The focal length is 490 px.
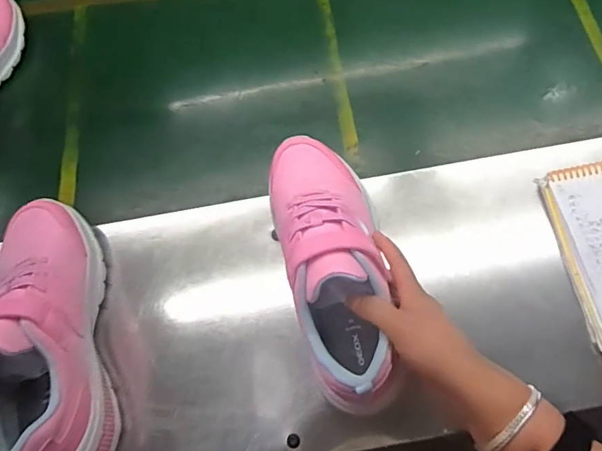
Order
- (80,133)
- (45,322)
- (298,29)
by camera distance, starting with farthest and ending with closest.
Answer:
(298,29)
(80,133)
(45,322)

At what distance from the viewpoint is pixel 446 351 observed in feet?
1.198

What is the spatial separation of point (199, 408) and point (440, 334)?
255 millimetres

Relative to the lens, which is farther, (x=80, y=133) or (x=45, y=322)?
(x=80, y=133)

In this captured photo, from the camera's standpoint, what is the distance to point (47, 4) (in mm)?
726

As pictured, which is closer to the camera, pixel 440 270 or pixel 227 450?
pixel 227 450

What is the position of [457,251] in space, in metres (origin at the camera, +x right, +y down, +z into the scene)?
(0.321, 0.053, 0.987)

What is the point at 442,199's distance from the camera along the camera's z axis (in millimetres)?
952

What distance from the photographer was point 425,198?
0.951 m

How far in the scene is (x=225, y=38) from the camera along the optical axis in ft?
2.553

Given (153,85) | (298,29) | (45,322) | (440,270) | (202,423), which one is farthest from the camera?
(440,270)

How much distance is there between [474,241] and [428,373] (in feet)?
2.169

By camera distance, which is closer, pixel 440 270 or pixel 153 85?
pixel 153 85

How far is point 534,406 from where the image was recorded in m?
0.348

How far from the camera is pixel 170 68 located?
0.728m

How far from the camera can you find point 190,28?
0.722 meters

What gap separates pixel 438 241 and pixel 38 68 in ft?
2.467

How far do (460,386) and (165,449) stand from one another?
0.289m

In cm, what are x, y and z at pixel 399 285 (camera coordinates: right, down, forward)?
(8.5, 5.1, 41.7)

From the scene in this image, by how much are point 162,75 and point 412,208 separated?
1.713 ft

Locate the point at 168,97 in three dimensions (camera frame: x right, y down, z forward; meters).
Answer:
(-0.197, -0.194, 0.746)

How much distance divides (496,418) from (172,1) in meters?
0.638

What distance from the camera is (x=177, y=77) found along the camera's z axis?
745mm
